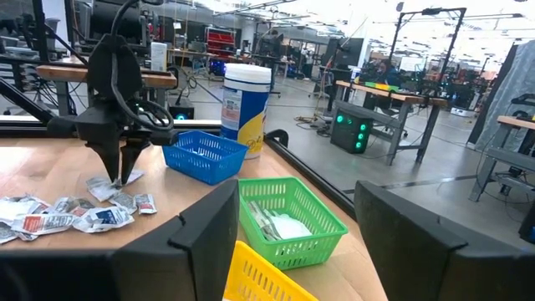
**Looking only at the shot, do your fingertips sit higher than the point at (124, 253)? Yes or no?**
Yes

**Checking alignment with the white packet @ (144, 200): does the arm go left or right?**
Left

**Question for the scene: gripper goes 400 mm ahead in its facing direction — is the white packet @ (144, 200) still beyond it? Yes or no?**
No

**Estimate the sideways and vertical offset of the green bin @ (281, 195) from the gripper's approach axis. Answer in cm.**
Right: 1.1 cm / down: 17.2 cm

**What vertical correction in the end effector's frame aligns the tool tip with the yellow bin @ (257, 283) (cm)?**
Down: 16.0 cm

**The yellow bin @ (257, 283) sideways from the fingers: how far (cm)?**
Left: 2.2 cm

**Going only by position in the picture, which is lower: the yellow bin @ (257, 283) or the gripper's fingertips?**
The yellow bin @ (257, 283)

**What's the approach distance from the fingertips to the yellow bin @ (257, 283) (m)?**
Approximately 0.109 m

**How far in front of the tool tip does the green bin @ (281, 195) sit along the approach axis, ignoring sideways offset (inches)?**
Approximately 11.9 in

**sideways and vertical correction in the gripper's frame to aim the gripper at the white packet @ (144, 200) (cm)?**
Left: 21.5 cm / down: 17.6 cm

